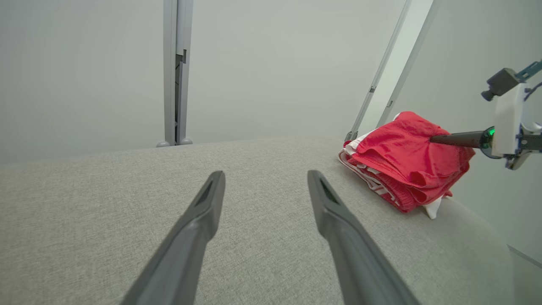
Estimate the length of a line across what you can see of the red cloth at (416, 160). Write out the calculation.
Physical span ≈ 14.3 cm
Edges: (380, 127), (448, 190)
Span in the image = √((448 - 380)² + (190 - 127)²) = 93 px
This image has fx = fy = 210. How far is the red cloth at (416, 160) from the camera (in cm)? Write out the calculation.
Distance = focal length × physical span / span in the image = 210 × 14.3 / 93 = 32.3 cm
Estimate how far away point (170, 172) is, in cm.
28.7
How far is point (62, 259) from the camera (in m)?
0.155
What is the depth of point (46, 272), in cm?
14.4
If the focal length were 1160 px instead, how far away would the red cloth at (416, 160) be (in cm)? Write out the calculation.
Distance = focal length × physical span / span in the image = 1160 × 14.3 / 93 = 178.4 cm
